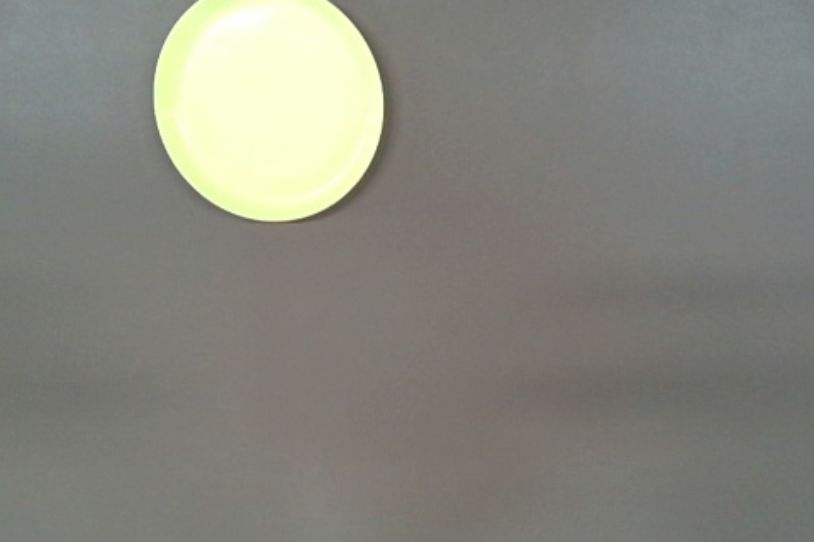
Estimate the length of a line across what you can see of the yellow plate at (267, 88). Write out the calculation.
Physical span ≈ 18.4 cm
Edges: (155, 100), (382, 100)
Apparent span = 382 − 155 = 227 px
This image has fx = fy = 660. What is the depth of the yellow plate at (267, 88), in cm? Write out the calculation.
Distance from the camera = focal length × physical span / apparent span = 660 × 18.4 / 227 = 53.5 cm
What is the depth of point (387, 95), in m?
0.541
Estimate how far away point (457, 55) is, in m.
0.531
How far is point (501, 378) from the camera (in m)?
0.620
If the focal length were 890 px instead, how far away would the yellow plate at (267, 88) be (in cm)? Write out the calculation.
Distance from the camera = focal length × physical span / apparent span = 890 × 18.4 / 227 = 72.1 cm
